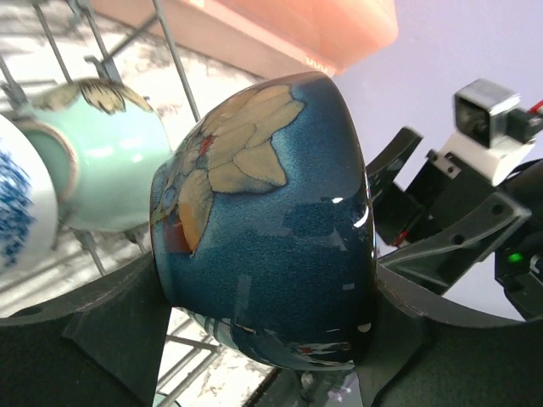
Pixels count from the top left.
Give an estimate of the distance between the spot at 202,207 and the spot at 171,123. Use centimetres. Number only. 34.6
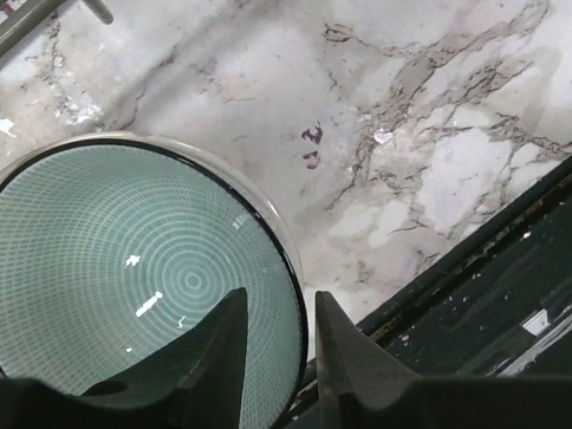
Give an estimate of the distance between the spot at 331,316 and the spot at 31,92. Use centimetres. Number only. 16.2
